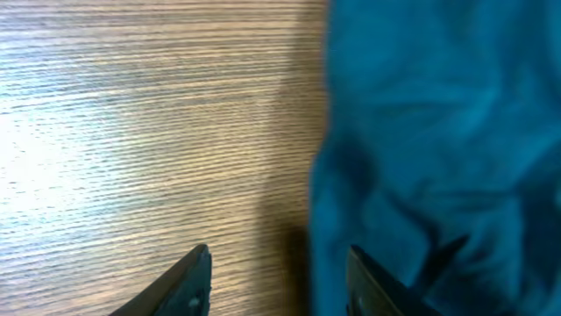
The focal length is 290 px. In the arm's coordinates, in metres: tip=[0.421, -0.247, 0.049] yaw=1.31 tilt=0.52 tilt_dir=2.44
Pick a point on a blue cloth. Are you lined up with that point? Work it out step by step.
Blue cloth: at (436, 169)
Spot straight below the gripper: (253, 222)
Gap right in the picture ≈ 0.113 m
Gap up in the picture ≈ 0.029 m
Picture right, in the arm's axes = (cos(yaw), sin(yaw)) = (cos(1.31), sin(1.31)) = (0.258, 0.966)
Picture up, in the arm's axes = (-sin(yaw), cos(yaw)) = (-0.966, 0.258)
Move = gap right * picture right + gap up * picture up = 0.113 * (0.258, 0.966) + 0.029 * (-0.966, 0.258) = (0.001, 0.117) m
Goal = tip + move = (0.421, -0.247) + (0.001, 0.117) = (0.422, -0.130) m
Distance to move = sqrt(0.001^2 + 0.117^2) = 0.117 m
Lined up (within 0.02 m)? 0.117 >= 0.02, so no
